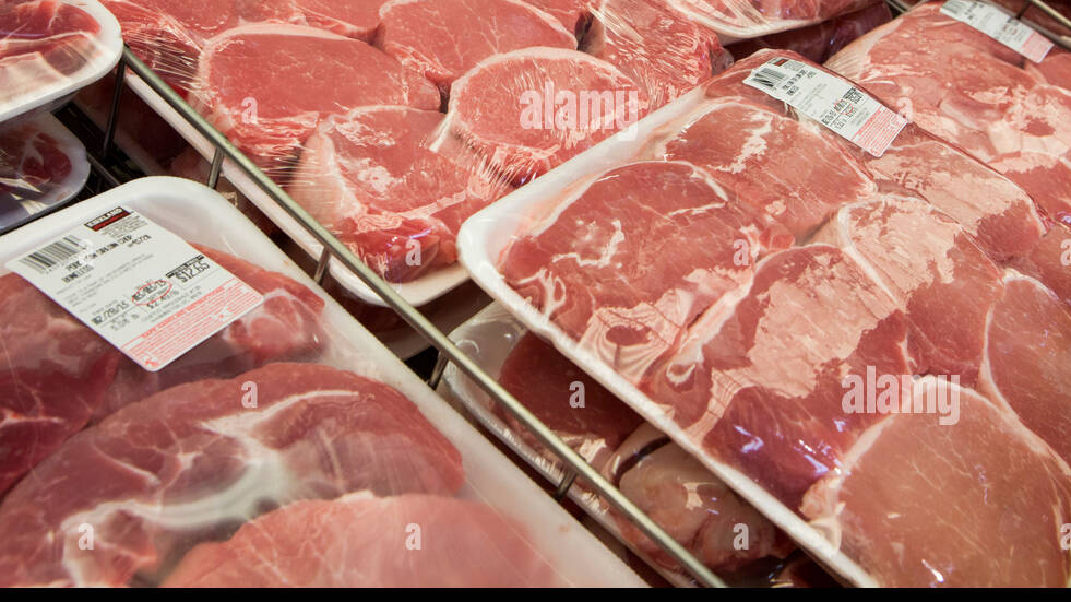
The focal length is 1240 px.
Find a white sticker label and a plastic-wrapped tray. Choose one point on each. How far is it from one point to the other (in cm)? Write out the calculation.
White sticker label: pixel (138, 286), depth ≈ 49.5 cm
Plastic-wrapped tray: pixel (495, 283), depth ≈ 53.7 cm
Difference in the image plane ≈ 14.0 cm
Depth difference = 53.7 − 49.5 = 4.2 cm
Straight-line distance = √(difference in the image plane² + depth difference²) = √(14.0² + 4.2²) = 14.6 cm
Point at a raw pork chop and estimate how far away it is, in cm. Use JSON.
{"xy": [207, 473], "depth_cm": 45.0}
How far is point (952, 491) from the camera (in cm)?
50.5
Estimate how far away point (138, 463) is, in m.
0.448
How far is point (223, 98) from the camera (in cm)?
59.1
